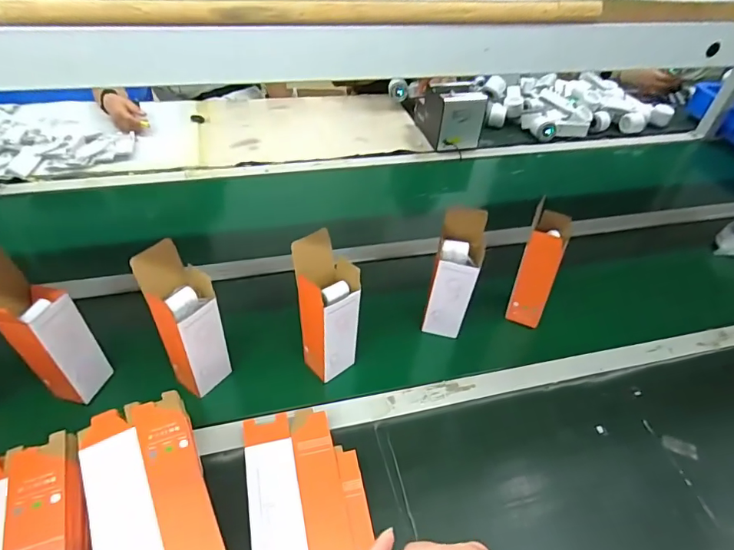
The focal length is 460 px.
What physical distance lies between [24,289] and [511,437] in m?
0.70

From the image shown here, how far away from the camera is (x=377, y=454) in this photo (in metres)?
0.66

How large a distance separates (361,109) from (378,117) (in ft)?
0.27

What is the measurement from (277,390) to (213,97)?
107.1 cm

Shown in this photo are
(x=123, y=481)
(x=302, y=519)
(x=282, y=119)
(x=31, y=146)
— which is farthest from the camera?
(x=282, y=119)

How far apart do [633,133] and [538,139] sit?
12.26 inches

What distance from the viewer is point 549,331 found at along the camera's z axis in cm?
151.6

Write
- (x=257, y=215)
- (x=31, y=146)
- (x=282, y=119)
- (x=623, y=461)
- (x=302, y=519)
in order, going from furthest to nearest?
(x=257, y=215)
(x=282, y=119)
(x=31, y=146)
(x=623, y=461)
(x=302, y=519)

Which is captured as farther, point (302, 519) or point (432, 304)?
point (432, 304)

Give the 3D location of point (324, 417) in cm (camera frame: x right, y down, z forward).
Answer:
(-6.0, 20.0, 64.7)

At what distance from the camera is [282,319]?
2.471 ft

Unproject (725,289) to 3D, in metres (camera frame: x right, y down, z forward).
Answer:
(0.815, 0.034, 1.045)

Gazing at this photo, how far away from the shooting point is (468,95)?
4.076 ft

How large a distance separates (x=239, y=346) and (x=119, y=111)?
85.7 cm

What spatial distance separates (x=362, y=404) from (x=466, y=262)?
267 millimetres

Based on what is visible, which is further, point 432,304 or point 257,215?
point 257,215

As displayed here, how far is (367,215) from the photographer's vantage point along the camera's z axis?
6.722ft

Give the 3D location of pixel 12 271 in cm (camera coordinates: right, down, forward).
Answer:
(-44.7, -0.4, 58.1)

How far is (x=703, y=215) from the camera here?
1184mm

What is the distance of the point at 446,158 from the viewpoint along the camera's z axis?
1.28 meters

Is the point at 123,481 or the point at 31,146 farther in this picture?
the point at 31,146

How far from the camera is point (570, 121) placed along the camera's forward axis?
1.39 metres

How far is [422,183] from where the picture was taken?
182.8 cm
